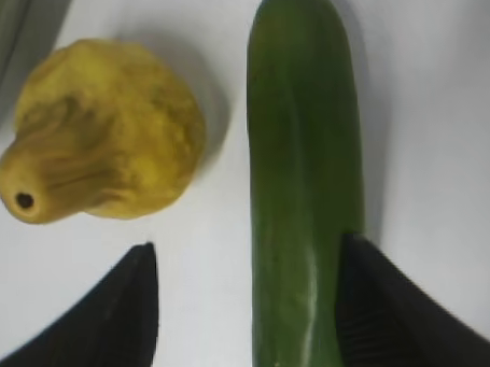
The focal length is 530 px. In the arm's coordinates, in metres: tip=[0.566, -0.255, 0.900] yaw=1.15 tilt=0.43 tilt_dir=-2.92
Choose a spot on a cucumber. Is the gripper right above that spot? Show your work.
Cucumber: at (303, 203)
Where the gripper would land: (293, 219)
Offset right in the picture ≈ 0.004 m
Offset up in the picture ≈ 0.006 m
Picture right, in the arm's axes = (cos(yaw), sin(yaw)) = (cos(1.15), sin(1.15)) = (0.408, 0.913)
Picture up, in the arm's axes = (-sin(yaw), cos(yaw)) = (-0.913, 0.408)
Move = offset right × picture right + offset up × picture up = 0.004 × (0.408, 0.913) + 0.006 × (-0.913, 0.408) = (-0.004, 0.006) m
New position = tip + move = (0.566, -0.255) + (-0.004, 0.006) = (0.562, -0.249) m
Length of the move = √((-0.004)² + 0.006²) = 0.007 m
Lined up (within 0.02 m)? 0.007 < 0.02, so yes
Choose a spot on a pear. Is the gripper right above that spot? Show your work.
Pear: at (105, 132)
Where the gripper would land: (293, 219)
Offset right in the picture ≈ -0.060 m
Offset up in the picture ≈ 0.031 m
Picture right, in the arm's axes = (cos(yaw), sin(yaw)) = (cos(1.15), sin(1.15)) = (0.408, 0.913)
Picture up, in the arm's axes = (-sin(yaw), cos(yaw)) = (-0.913, 0.408)
Move = offset right × picture right + offset up × picture up = -0.060 × (0.408, 0.913) + 0.031 × (-0.913, 0.408) = (-0.053, -0.042) m
New position = tip + move = (0.566, -0.255) + (-0.053, -0.042) = (0.513, -0.297) m
Length of the move = √((-0.053)² + (-0.042)²) = 0.068 m
Lined up (within 0.02 m)? 0.068 ≥ 0.02, so no
